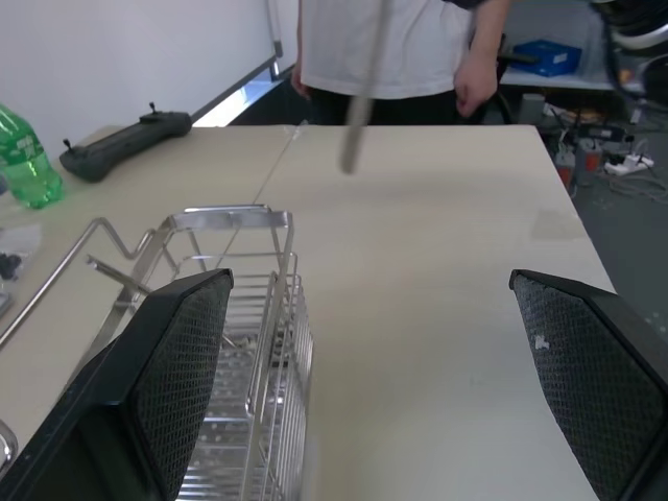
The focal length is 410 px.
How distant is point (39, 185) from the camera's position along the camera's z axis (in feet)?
1.833

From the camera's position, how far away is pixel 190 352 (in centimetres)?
7.6

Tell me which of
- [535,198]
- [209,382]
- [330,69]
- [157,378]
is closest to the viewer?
[157,378]

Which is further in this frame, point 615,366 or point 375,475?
point 375,475

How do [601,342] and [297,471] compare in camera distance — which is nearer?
[601,342]

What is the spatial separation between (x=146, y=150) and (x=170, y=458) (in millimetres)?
756

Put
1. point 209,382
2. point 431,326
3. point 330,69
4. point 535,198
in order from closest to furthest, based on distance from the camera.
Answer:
1. point 209,382
2. point 431,326
3. point 535,198
4. point 330,69

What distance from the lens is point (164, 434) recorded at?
0.065 m

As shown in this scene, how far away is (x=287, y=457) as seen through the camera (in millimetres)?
237

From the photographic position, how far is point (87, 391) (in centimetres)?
5.7

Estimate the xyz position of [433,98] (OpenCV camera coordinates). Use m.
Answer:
(0.199, -0.307, 0.836)

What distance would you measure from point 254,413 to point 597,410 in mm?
133

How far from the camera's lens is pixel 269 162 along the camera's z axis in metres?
0.644

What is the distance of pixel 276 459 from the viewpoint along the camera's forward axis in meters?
0.219

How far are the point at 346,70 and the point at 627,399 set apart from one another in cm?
84.7

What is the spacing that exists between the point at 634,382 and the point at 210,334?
77 millimetres

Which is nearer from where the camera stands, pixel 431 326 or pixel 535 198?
pixel 431 326

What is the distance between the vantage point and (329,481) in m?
0.260

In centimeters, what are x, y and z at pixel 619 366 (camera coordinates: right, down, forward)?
(4.5, 1.9, 6.4)

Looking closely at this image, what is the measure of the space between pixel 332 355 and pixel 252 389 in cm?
16.6

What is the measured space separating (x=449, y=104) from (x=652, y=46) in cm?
59.1

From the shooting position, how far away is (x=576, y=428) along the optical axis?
0.076 metres

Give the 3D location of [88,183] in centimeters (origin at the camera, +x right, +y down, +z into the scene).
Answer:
(-39.3, -10.5, 64.7)
